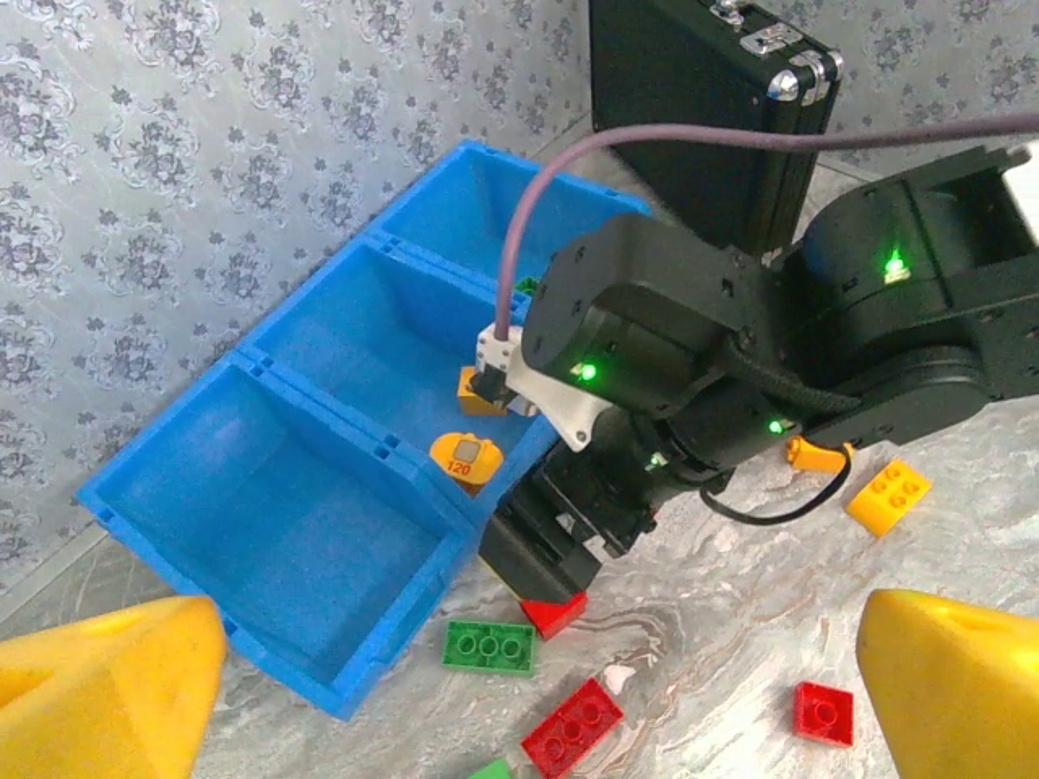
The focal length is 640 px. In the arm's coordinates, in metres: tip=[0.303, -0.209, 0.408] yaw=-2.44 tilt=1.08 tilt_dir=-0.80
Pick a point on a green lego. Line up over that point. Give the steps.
Green lego: pixel (492, 646)
Going straight down, the gripper lands: below the picture
Gap right in the picture ~ -0.077 m
Gap up in the picture ~ 0.095 m
Picture right, in the arm's axes = (cos(yaw), sin(yaw)) = (cos(-2.44), sin(-2.44)) = (-0.764, -0.645)
Picture up, in the arm's axes = (-sin(yaw), cos(yaw)) = (0.645, -0.764)
Move = gap right * picture right + gap up * picture up = -0.077 * (-0.764, -0.645) + 0.095 * (0.645, -0.764) = (0.120, -0.023) m
Goal = tip + move = (0.303, -0.209) + (0.120, -0.023) = (0.423, -0.232) m
Distance to move = sqrt(0.120**2 + (-0.023)**2) = 0.122 m
Already lined up (within 0.02 m)? 0.122 >= 0.02, so no
